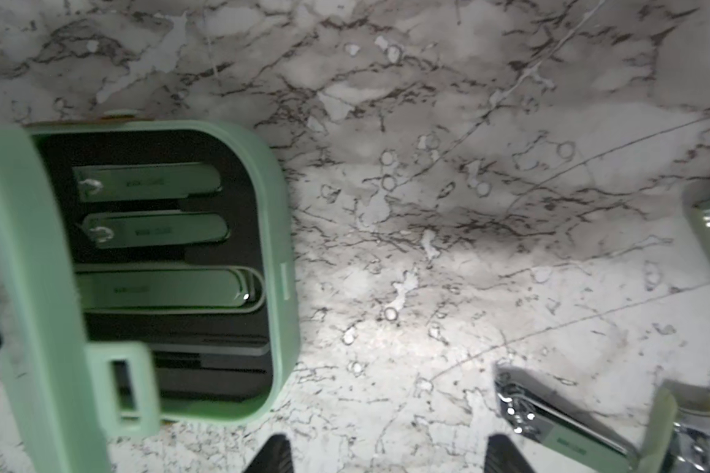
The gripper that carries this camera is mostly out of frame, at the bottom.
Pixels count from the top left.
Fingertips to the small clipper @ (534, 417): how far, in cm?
8 cm from the fingertips.
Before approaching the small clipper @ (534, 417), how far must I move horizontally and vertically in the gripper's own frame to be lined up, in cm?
Move the gripper 5 cm right and 4 cm down.
